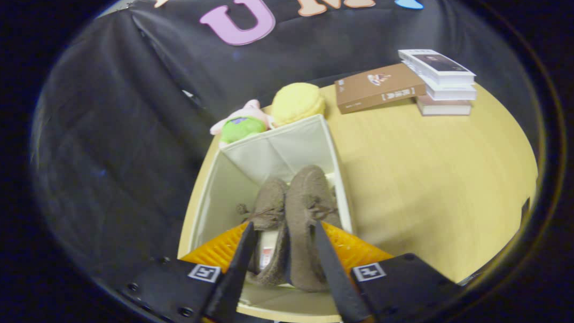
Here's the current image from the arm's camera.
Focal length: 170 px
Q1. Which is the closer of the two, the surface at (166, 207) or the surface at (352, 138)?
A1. That would be the surface at (352, 138).

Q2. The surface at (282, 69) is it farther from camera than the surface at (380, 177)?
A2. Yes.

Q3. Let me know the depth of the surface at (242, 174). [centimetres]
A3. Looks like 34.8 centimetres.

